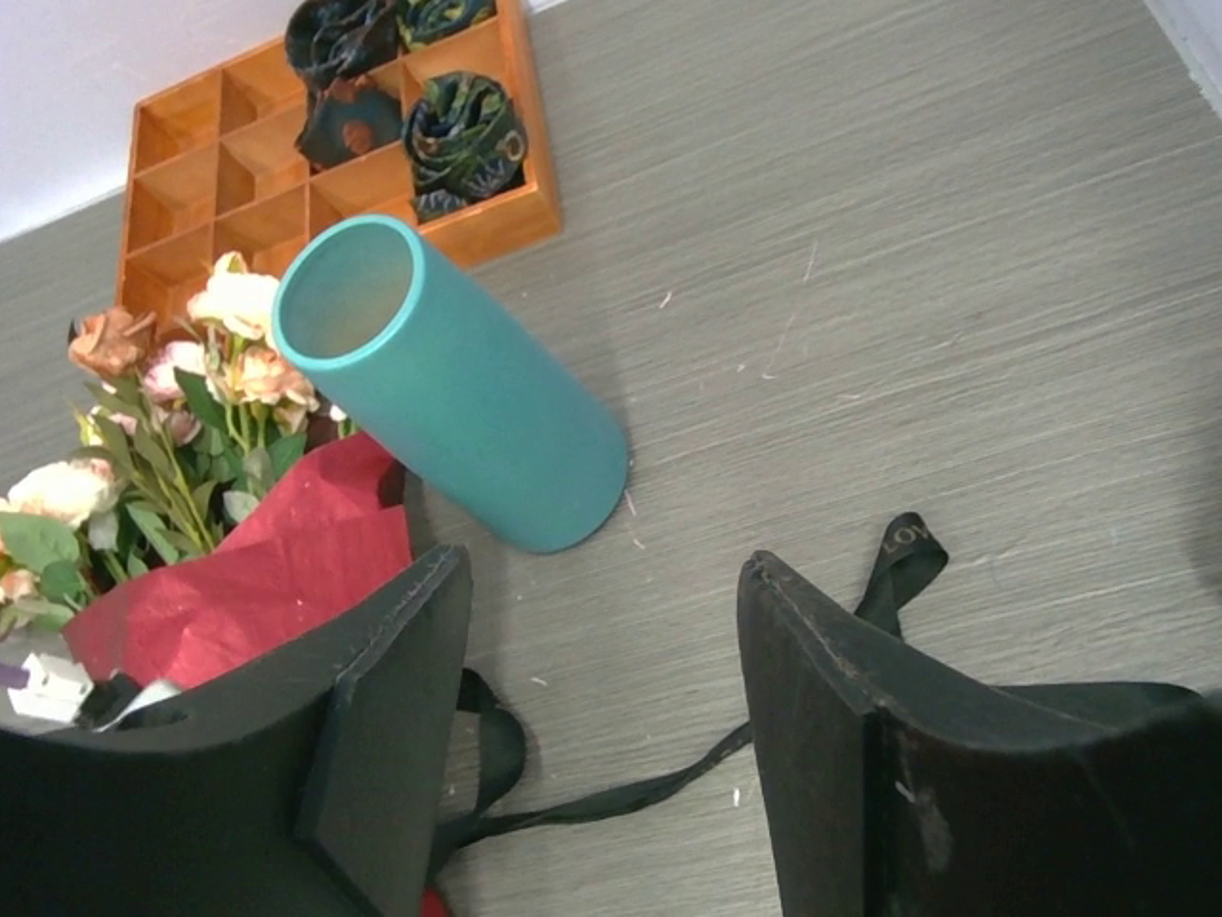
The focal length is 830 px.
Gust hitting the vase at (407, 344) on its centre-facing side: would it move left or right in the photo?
Left.
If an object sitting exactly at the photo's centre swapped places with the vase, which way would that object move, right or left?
Left.
